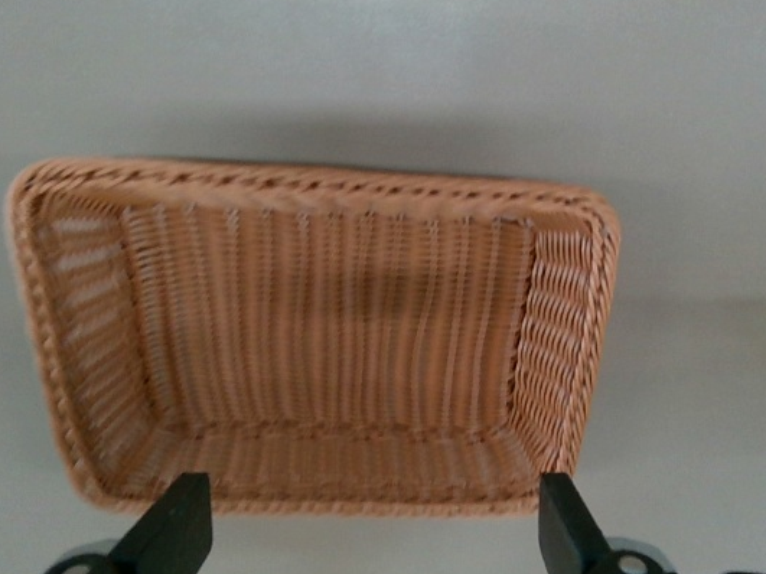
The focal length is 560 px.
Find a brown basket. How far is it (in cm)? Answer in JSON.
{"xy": [354, 342], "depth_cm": 40.5}
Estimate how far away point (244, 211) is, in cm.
36.2
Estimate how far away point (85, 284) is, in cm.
34.5
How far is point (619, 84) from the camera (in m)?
0.350
